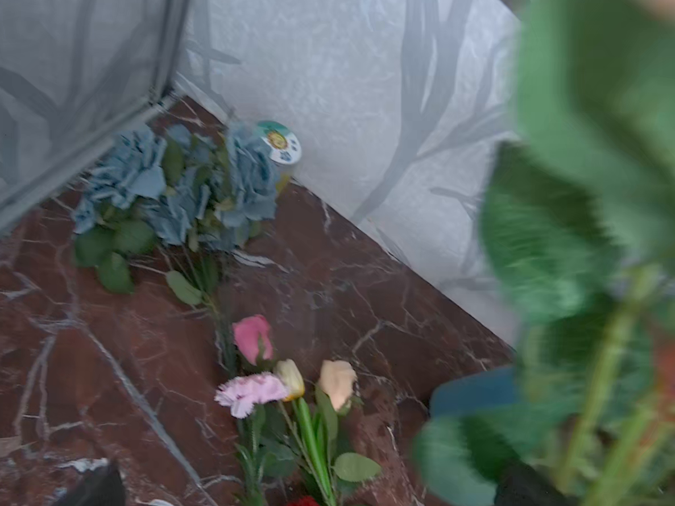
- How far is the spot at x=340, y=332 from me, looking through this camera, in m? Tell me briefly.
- The camera sees the spot at x=340, y=332 at a depth of 0.549 m.
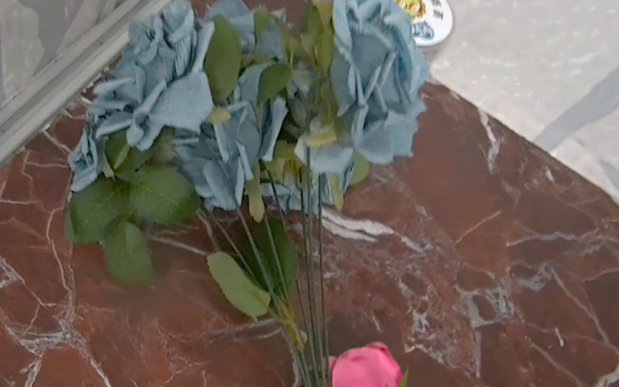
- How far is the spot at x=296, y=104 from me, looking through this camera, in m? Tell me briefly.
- The camera sees the spot at x=296, y=104 at a depth of 0.338 m.
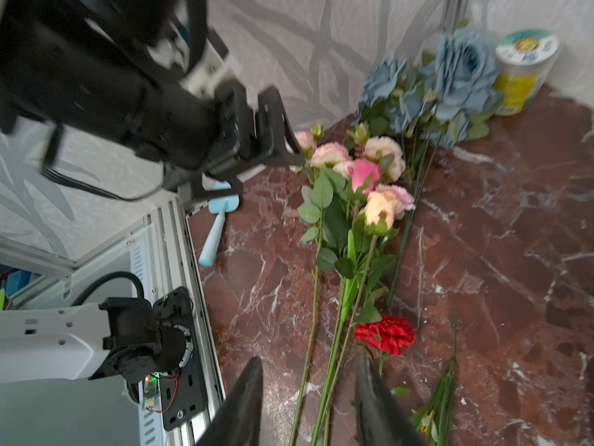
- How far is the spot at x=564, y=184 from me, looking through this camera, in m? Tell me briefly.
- The camera sees the spot at x=564, y=184 at a depth of 0.348 m.
